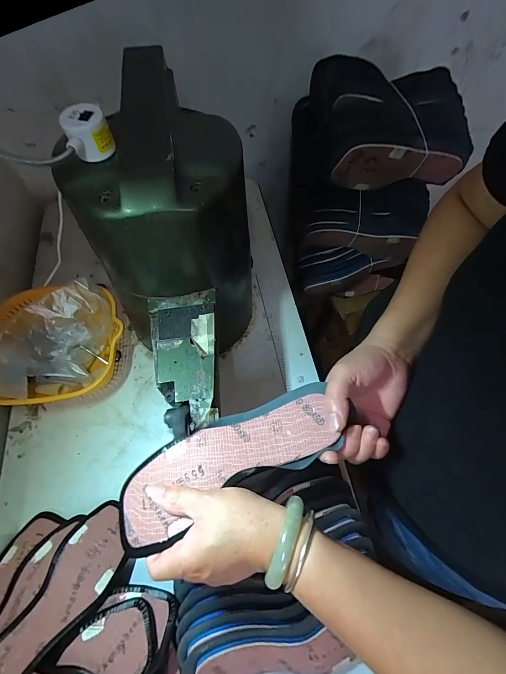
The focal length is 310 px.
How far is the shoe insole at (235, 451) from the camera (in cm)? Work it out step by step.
Opposite edges: (120, 524), (325, 405)
True size ≈ 23.2 cm
Size in the image = √((325 − 120)² + (524 − 405)²) = 237 px
Depth = focal length × true size / size in the image = 310 × 23.2 / 237 = 30.3 cm
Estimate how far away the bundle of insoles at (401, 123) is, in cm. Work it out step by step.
Opposite edges: (314, 122), (467, 122)
True size ≈ 26.5 cm
Size in the image = 467 − 314 = 153 px
Depth = focal length × true size / size in the image = 310 × 26.5 / 153 = 53.7 cm
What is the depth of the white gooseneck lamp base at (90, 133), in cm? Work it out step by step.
Opposite edges: (75, 104), (100, 161)
True size ≈ 5.8 cm
Size in the image = √((100 − 75)² + (161 − 104)²) = 62 px
Depth = focal length × true size / size in the image = 310 × 5.8 / 62 = 29.0 cm
